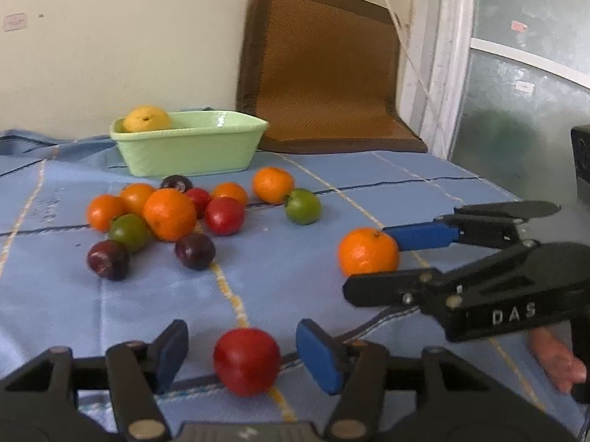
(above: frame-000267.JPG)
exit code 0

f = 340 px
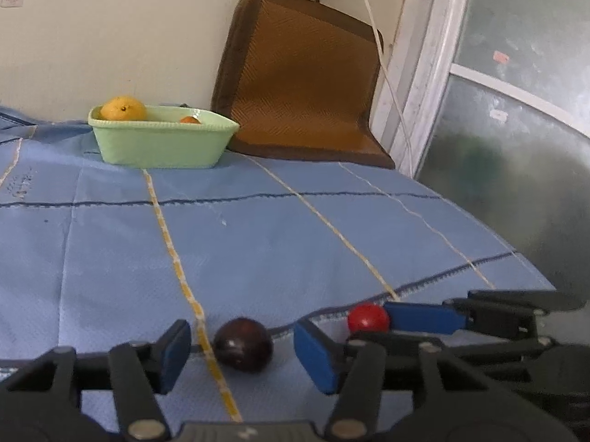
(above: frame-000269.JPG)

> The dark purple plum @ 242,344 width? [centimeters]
2.9
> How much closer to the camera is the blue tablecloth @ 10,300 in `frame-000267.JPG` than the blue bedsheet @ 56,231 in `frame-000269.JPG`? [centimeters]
4.8
